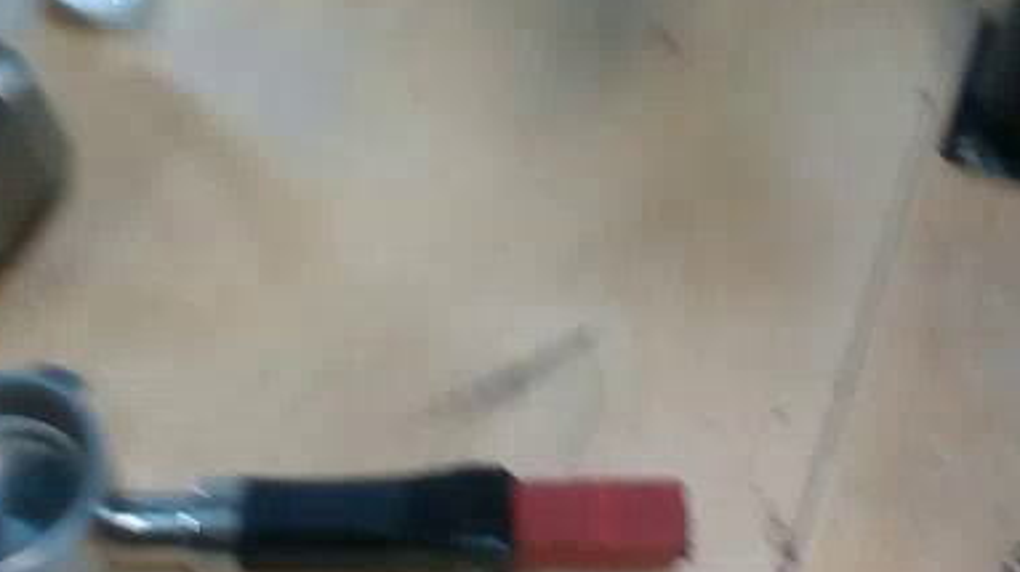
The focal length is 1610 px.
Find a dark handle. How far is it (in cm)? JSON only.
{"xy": [440, 522], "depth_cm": 41.5}
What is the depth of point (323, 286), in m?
0.490
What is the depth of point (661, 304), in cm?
50.1
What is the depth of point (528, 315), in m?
0.493
